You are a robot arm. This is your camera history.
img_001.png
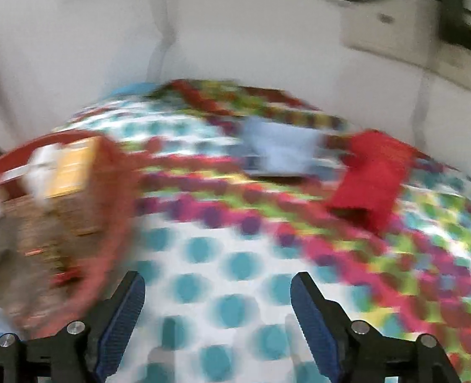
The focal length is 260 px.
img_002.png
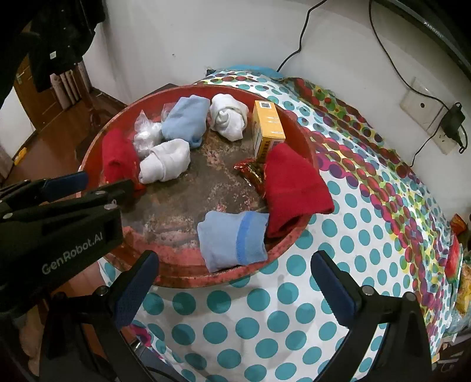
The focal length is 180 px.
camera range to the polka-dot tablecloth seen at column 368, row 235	20.7 cm.
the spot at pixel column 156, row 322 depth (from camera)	14.3 cm.
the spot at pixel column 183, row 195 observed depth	21.6 cm.
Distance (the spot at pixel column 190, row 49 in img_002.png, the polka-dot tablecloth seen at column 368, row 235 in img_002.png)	71.6 cm.
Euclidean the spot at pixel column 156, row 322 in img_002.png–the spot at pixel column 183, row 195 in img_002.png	15.3 cm.
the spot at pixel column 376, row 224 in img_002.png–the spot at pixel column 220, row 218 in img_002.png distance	24.1 cm.
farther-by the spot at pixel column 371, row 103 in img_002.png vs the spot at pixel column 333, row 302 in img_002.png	20.1 cm.
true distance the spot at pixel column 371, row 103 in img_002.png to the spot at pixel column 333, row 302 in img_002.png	41.9 cm.
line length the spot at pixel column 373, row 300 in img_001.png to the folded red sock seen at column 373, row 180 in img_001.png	9.7 cm.
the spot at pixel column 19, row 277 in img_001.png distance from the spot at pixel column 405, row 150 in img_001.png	38.2 cm.
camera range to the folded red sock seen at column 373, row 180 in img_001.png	19.6 cm.
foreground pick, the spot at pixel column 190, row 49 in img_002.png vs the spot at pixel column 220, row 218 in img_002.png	The spot at pixel column 220, row 218 in img_002.png.
